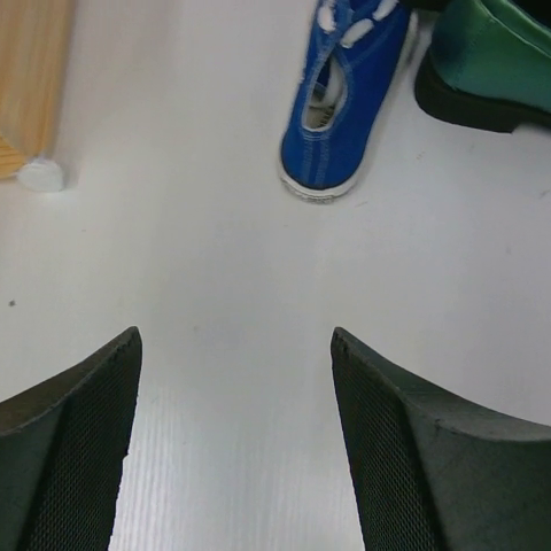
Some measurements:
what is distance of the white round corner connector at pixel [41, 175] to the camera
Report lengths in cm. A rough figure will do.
Close to 37 centimeters.

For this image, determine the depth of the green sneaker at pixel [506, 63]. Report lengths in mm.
Roughly 302 millimeters.

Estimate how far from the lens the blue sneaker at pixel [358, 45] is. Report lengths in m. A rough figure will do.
0.33 meters.

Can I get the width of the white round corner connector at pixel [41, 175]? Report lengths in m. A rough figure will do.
It's about 0.04 meters across.

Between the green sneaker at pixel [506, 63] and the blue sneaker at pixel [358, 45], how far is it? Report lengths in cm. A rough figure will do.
Just about 10 centimeters.

